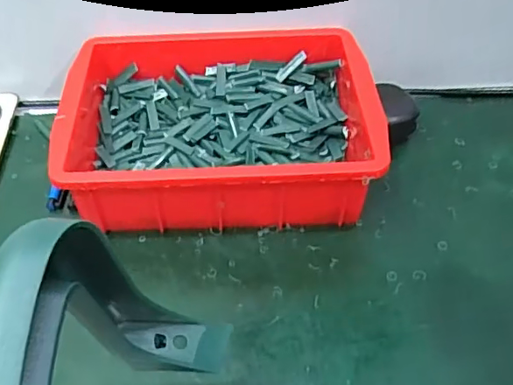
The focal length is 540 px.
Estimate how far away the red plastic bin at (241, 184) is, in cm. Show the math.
Opposite edges: (50, 133), (387, 124)
Actual size ≈ 28.7 cm
Apparent size = √((387 - 50)² + (133 - 124)²) = 337 px
Depth = focal length · actual size / apparent size = 540 · 28.7 / 337 = 46.0 cm
